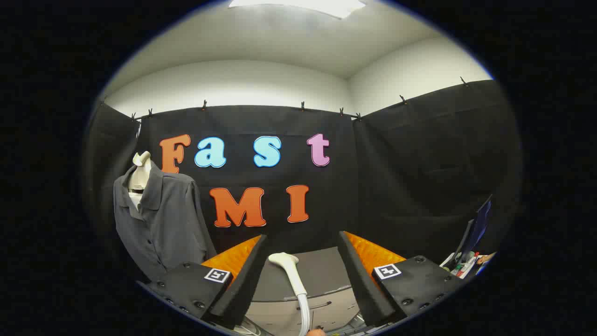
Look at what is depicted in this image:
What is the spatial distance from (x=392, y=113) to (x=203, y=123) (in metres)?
1.560

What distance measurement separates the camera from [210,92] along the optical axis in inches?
41.52

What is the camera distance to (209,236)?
387 millimetres

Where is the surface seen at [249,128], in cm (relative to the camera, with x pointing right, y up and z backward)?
(-40.6, 40.3, -107.1)

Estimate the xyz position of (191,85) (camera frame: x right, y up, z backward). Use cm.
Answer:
(-114.2, 104.9, -98.4)

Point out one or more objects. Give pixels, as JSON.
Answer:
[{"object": "pale mannequin bust", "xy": [140, 175]}, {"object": "grey collared shirt", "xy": [158, 219]}]

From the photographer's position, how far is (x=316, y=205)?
1195 mm

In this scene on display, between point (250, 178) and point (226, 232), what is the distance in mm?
474

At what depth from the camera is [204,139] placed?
93.4 centimetres

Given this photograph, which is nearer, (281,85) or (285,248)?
(285,248)

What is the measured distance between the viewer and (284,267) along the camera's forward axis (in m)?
0.430

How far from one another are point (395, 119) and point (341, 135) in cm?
54.7

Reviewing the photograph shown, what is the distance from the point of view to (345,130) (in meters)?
1.407

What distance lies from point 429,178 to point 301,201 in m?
0.968

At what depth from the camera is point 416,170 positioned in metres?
0.863

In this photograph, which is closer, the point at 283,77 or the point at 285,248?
the point at 285,248

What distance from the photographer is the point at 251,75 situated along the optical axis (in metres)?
1.237

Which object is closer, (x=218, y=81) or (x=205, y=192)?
(x=205, y=192)
